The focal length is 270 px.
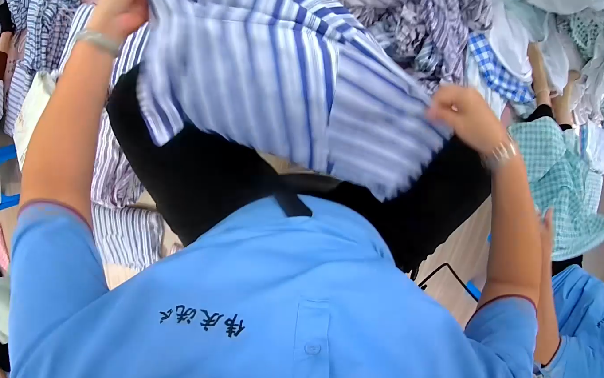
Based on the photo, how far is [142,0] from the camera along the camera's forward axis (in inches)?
10.02

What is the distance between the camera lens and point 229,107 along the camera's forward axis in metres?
0.291

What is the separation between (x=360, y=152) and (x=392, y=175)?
0.204ft

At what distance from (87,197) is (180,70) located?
6.98 inches

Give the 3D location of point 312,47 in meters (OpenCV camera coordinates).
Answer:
(0.015, -0.149, 0.260)

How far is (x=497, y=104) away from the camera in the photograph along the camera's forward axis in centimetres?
69.3

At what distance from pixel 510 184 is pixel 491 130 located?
0.068 meters

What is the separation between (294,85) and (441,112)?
0.647 feet

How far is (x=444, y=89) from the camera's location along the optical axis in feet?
0.989

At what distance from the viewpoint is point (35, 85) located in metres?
0.523

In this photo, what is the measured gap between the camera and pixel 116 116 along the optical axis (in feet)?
1.024

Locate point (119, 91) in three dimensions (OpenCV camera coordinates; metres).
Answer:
(-0.251, -0.138, 0.299)

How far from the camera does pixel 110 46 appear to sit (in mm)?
229

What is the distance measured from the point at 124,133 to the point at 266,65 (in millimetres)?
233

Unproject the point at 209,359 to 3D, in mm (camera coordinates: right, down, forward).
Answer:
(-56, 112, 144)

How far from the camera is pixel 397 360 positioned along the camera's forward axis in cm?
17.5

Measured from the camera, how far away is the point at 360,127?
1.070ft
